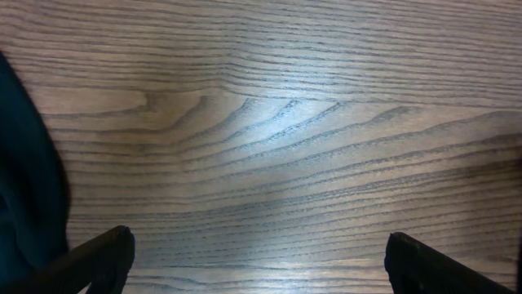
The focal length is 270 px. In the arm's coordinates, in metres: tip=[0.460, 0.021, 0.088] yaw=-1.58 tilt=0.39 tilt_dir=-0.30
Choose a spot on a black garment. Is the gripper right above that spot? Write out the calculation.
Black garment: at (33, 193)
Where the gripper would land: (245, 184)
Error right in the image ≈ -0.124 m
Error up in the image ≈ 0.002 m
Image right, in the arm's axes = (cos(yaw), sin(yaw)) = (cos(-1.58), sin(-1.58)) = (-0.009, -1.000)
Image up, in the arm's axes = (-sin(yaw), cos(yaw)) = (1.000, -0.009)
Move = error right × image right + error up × image up = -0.124 × (-0.009, -1.000) + 0.002 × (1.000, -0.009) = (0.003, 0.124) m
New position = tip + move = (0.460, 0.021) + (0.003, 0.124) = (0.463, 0.145) m
Distance to move = √(0.003² + 0.124²) = 0.124 m
Lined up (within 0.02 m)? 0.124 ≥ 0.02, so no
